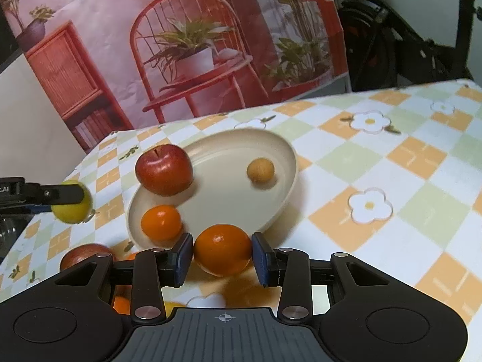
When passing the red apple at (164, 169) over to the tan fruit at (260, 170), does the object travel rightward in the photo?
yes

If the image were rotated 180 degrees, which side of the tan fruit at (260, 170) would the red apple at (164, 169) be on, right or left?
right

After a left-right mirror of this image, would the green apple at (72, 211) sit in the right or left half?
right

If the frame were rotated by one half-turn, where would the green apple at (72, 211) sit relative to the small orange at (161, 222), right or left?
right

